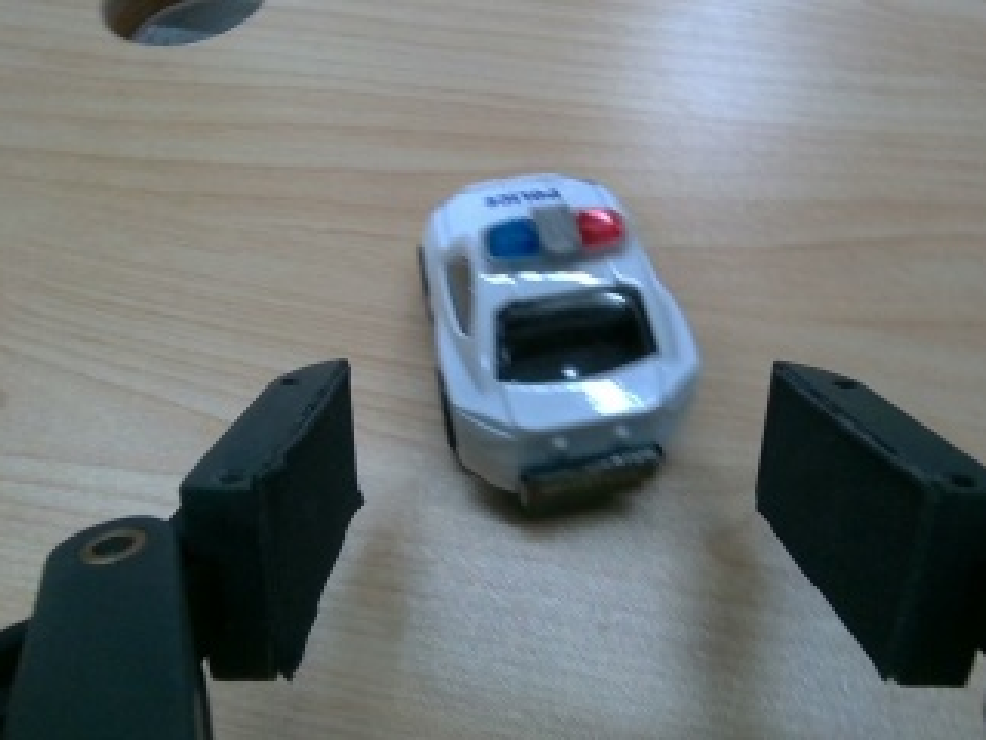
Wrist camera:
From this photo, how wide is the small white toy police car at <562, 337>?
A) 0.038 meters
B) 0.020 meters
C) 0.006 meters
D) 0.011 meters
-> A)
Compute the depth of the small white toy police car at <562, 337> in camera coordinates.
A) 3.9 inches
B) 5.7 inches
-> A)
